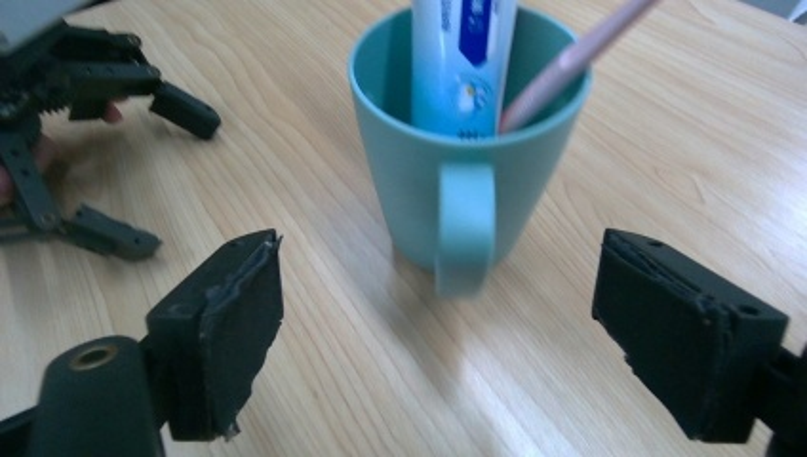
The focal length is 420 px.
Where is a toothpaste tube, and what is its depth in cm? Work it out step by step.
Position in the image: (461, 27)
Endpoints: (414, 67), (505, 69)
Apparent span = √((505 - 414)² + (69 - 67)²) = 91 px
Physical span ≈ 3.4 cm
Distance from the camera = focal length × physical span / apparent span = 420 × 3.4 / 91 = 15.7 cm
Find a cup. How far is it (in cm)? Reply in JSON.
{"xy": [457, 185], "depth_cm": 13.0}
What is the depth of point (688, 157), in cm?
25.0
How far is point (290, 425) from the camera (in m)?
0.175
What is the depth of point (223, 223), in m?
0.238
